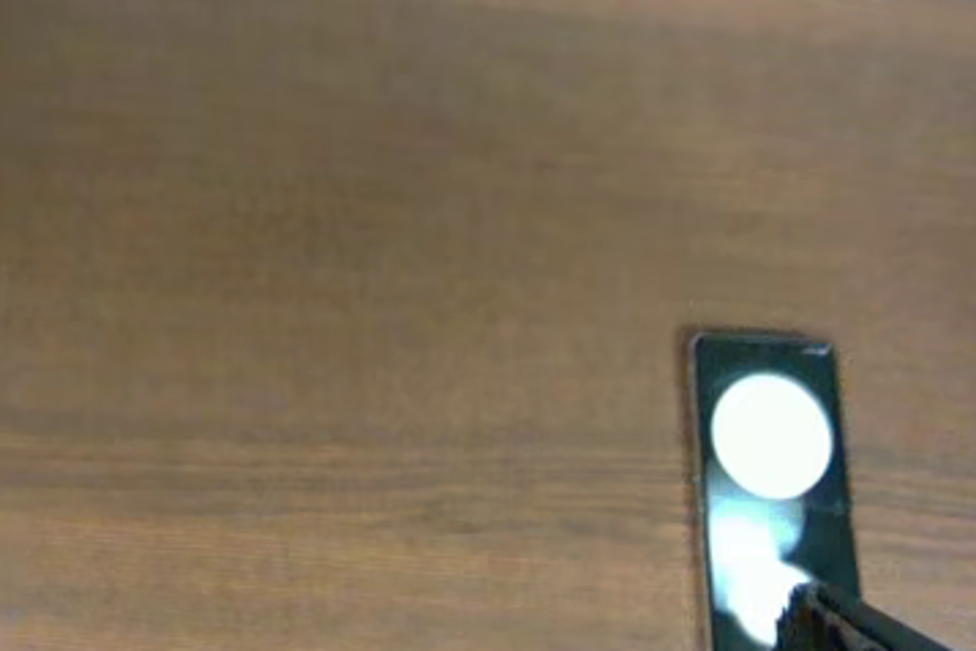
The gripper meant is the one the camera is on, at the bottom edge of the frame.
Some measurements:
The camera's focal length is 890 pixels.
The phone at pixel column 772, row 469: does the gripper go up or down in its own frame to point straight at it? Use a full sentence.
In the tool frame, pointing straight at the phone at pixel column 772, row 469 requires the gripper to move down.
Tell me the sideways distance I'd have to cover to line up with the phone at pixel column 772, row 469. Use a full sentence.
Taken left-right from the claw, the phone at pixel column 772, row 469 is located 0.183 meters to the right.
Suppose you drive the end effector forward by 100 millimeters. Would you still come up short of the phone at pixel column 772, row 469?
Yes
